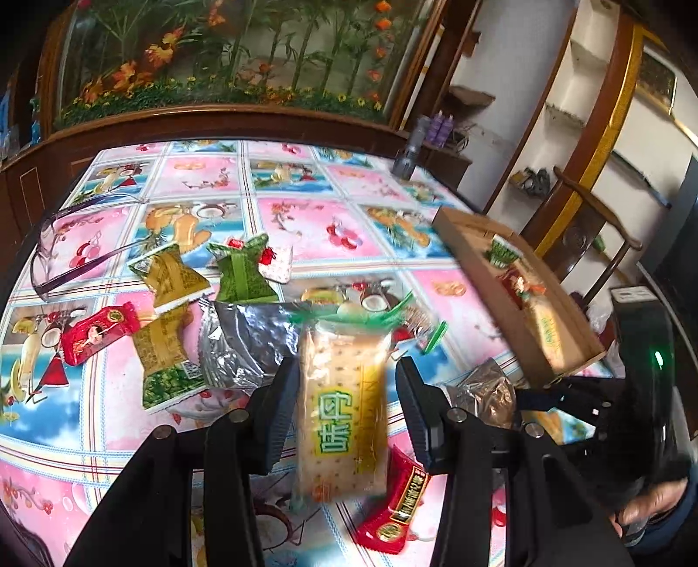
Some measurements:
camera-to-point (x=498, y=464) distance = 60 millimetres
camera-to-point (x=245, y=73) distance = 815 millimetres
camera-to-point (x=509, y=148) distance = 1263 millimetres
